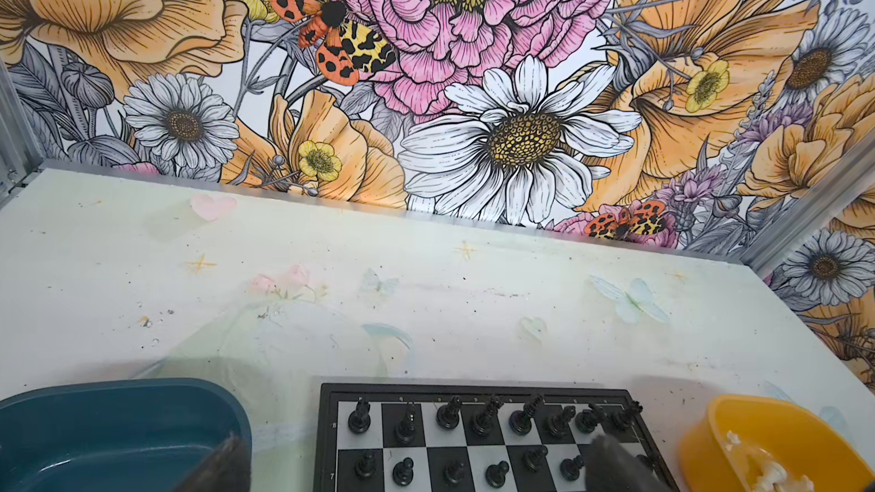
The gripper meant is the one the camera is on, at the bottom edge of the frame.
Question: Based on this wrist cam shot, is the yellow tray @ (723,446) left of where the TCP is now?
1: Yes 2: No
Answer: 2: No

Question: What's the straight-line gap from fingertip to the dark blue tub @ (41,446)?
1: 29.8 centimetres 2: 17.0 centimetres 3: 9.8 centimetres 4: 5.6 centimetres
Answer: 1: 29.8 centimetres

